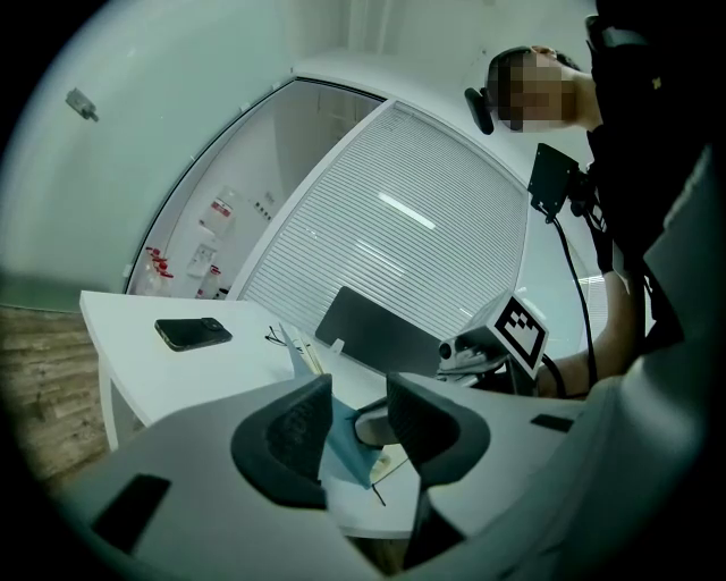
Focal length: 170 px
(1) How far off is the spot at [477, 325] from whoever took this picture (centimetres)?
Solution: Approximately 13.6 centimetres.
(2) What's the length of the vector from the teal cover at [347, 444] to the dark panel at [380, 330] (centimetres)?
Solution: The distance is about 57.3 centimetres.
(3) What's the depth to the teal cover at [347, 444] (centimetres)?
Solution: About 10.1 centimetres from the camera.
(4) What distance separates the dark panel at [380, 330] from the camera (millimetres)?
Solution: About 665 millimetres from the camera.
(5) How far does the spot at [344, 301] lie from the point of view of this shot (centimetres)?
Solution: The spot at [344, 301] sits about 66.2 centimetres away.
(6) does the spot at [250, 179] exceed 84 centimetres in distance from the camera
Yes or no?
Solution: yes
